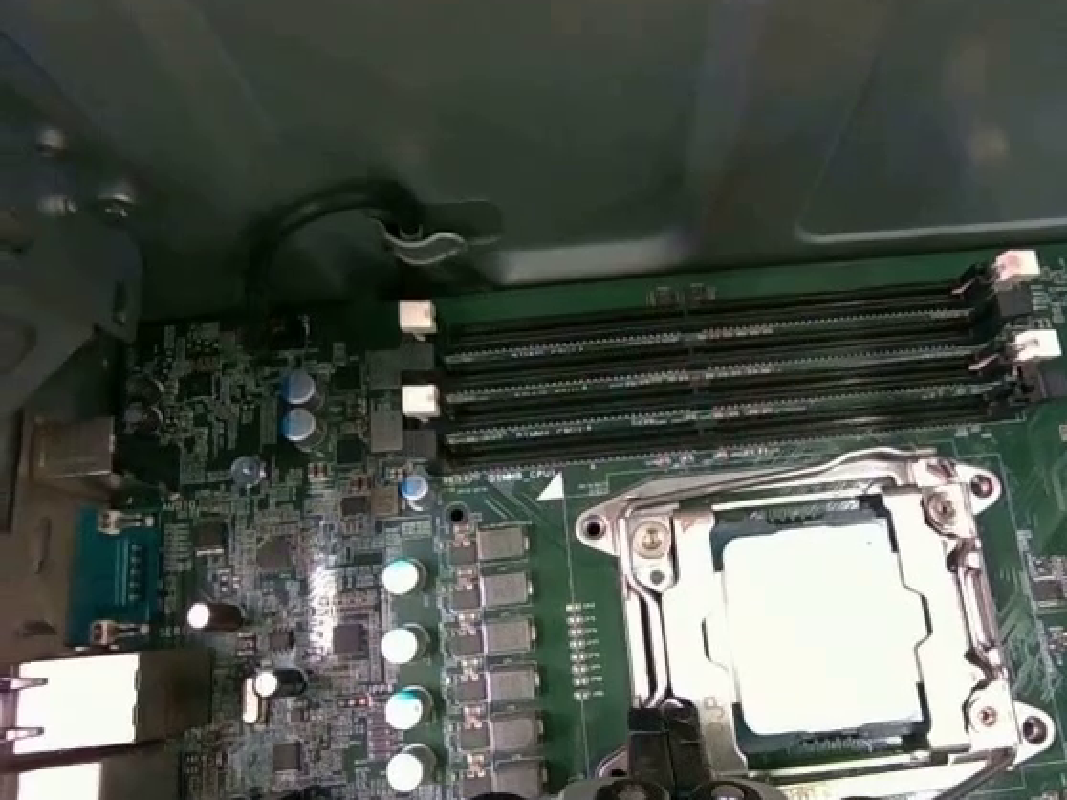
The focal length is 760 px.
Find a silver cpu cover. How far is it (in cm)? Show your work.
Location: (813, 603)
Opposite edges: (632, 671), (989, 594)
Size in pixels = sqrt((989 - 632)^2 + (671 - 594)^2) = 365 px
Real size: about 8.3 cm
Depth = focal length * real size / size in pixels = 760 * 8.3 / 365 = 17.3 cm
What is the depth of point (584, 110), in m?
0.138
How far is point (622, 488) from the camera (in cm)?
18.1
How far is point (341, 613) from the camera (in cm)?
17.4
